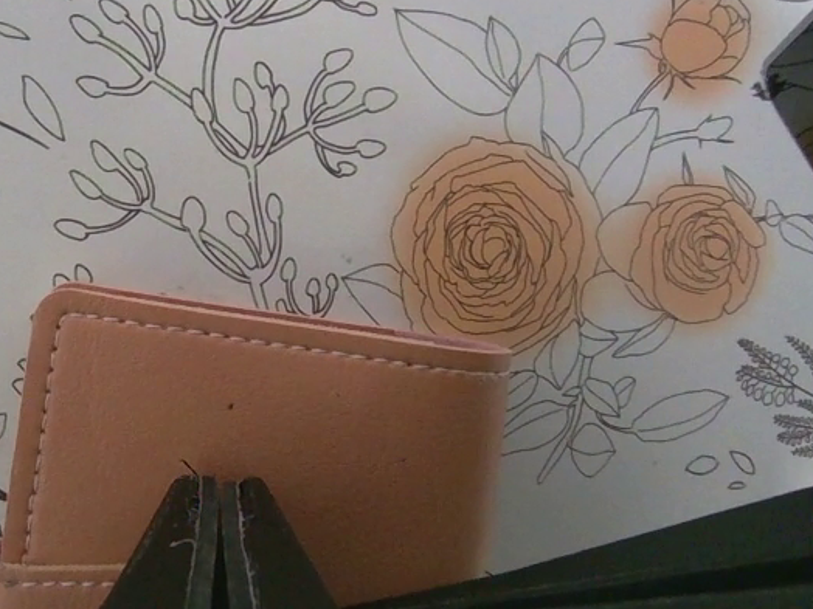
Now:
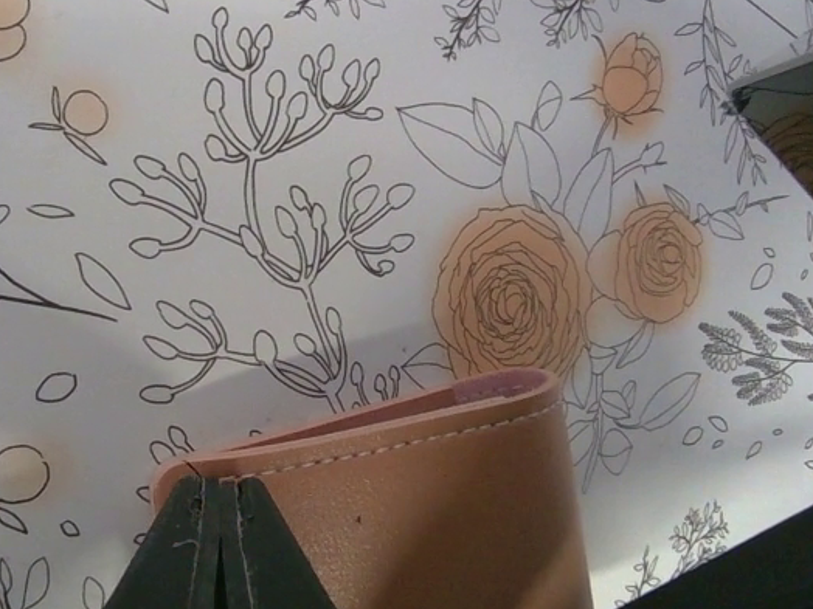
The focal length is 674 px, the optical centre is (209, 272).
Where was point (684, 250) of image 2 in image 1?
[737, 248]
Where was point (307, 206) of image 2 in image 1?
[270, 86]
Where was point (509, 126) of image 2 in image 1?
[529, 56]
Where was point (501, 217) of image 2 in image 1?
[498, 152]
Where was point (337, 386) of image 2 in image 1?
[264, 276]
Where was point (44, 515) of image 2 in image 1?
out of view
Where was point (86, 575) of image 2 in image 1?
out of view
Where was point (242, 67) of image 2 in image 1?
out of view
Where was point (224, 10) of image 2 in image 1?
out of view
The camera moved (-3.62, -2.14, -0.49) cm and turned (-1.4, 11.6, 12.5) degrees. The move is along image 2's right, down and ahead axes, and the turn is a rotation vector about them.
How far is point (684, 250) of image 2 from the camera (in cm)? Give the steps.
In image 1: (737, 248)
Lens distortion: small
Without the rotation = (737, 248) rotated by (1.4, -11.6, -12.5) degrees = (530, 149)
Disparity in x = 530 - 684 = -154 px
Pixels from centre = 530 - 209 = 321 px
Depth = (focal length * move right - pixels from centre * move ahead) / disparity = (674 * (-3.62) - 321 * (-0.49)) / (-154) = (-2439.88 - (-157.29)) / (-154) = -2282.59 / (-154) = 14.8 cm
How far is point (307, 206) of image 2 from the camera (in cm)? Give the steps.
In image 1: (270, 86)
Lens distortion: small
Without the rotation = (270, 86) rotated by (1.4, -11.6, -12.5) degrees = (90, 73)
Disparity in x = 90 - 307 = -217 px
Pixels from centre = 90 - 209 = -119 px
Depth = (focal length * move right - pixels from centre * move ahead) / disparity = (674 * (-3.62) - (-119) * (-0.49)) / (-217) = (-2439.88 - 58.31) / (-217) = -2498.19 / (-217) = 11.5 cm
